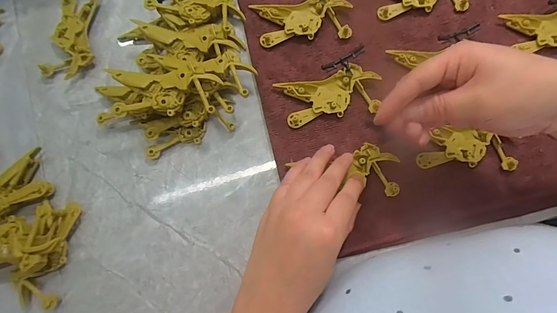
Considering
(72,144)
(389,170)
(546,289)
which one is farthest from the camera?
(72,144)

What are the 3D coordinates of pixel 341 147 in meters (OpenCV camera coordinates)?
(0.065, -0.009, 0.324)

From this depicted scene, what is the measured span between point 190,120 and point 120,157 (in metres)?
0.09

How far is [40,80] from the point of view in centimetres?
36.2

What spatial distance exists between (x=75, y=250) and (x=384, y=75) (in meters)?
0.36

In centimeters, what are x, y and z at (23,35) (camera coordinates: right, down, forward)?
(-28.0, -13.5, 37.2)

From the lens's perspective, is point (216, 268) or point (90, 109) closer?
point (216, 268)

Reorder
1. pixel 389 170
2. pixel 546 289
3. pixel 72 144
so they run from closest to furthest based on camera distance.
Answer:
1. pixel 546 289
2. pixel 389 170
3. pixel 72 144

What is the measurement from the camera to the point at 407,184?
1.031 feet

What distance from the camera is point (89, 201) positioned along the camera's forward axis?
1.118 feet

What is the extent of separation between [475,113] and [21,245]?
1.284 ft

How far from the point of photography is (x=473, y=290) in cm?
20.8

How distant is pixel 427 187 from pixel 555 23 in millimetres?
228

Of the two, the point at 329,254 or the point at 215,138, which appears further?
the point at 215,138

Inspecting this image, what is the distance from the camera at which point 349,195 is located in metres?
0.27

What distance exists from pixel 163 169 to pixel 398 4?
0.31 meters

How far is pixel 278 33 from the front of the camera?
0.34 metres

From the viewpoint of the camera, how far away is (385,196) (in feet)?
1.02

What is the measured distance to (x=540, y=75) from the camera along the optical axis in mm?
191

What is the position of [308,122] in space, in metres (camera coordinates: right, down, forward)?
(0.032, -0.035, 0.328)

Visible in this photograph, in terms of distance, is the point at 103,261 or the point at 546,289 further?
the point at 103,261

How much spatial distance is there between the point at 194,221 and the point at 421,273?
21.5 cm

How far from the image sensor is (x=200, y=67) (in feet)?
1.01
